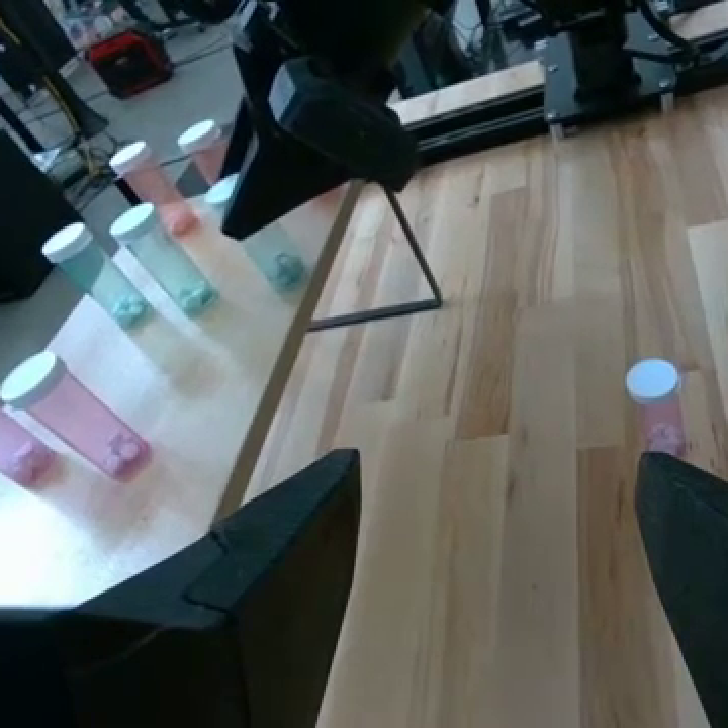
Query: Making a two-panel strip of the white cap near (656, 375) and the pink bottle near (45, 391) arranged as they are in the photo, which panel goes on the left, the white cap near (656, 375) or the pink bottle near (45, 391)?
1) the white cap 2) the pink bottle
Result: 2)
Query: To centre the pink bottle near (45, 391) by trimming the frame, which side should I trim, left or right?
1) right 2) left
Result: 1)
